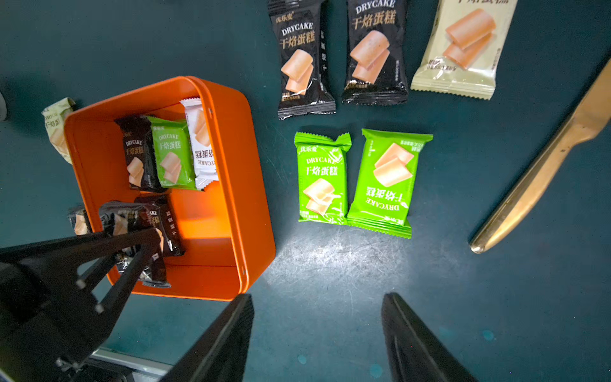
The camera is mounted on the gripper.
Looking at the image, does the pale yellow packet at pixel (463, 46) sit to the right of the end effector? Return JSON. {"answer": true}
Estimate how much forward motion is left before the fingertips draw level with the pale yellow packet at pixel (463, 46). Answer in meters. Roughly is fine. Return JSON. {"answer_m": 0.11}
